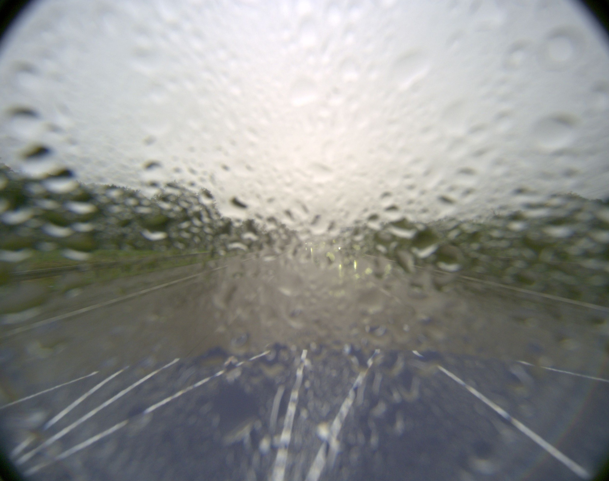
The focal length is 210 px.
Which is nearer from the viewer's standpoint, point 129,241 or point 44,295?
point 44,295

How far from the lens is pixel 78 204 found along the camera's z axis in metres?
53.4

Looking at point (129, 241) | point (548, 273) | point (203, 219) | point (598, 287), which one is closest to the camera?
point (598, 287)

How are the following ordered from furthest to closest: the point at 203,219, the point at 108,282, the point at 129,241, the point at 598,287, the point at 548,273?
1. the point at 129,241
2. the point at 203,219
3. the point at 108,282
4. the point at 548,273
5. the point at 598,287

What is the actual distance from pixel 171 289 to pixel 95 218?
74.1m

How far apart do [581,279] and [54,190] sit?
262 ft

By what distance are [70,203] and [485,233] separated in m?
83.9

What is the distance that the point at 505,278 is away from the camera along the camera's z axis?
24.4 feet

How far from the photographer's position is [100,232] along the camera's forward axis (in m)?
57.5

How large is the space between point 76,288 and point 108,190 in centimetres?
6567

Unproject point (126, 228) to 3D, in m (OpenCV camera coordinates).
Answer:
(-48.68, -4.01, 58.02)

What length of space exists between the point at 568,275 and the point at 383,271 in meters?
5.85

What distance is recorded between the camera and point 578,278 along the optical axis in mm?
5523

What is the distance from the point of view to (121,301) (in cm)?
644

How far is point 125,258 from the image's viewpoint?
16.5 metres

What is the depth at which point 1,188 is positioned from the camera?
40.8 m

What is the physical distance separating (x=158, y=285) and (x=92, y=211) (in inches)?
2968

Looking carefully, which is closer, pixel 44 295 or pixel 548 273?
pixel 548 273

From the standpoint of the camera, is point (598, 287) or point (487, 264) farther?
point (487, 264)

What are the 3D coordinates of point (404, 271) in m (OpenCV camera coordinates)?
(6.96, 2.04, 15.09)

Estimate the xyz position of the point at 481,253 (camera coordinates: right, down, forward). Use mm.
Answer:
(8360, 498, 10185)

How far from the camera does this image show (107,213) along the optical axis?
5482cm

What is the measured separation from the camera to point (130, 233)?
57.9 meters
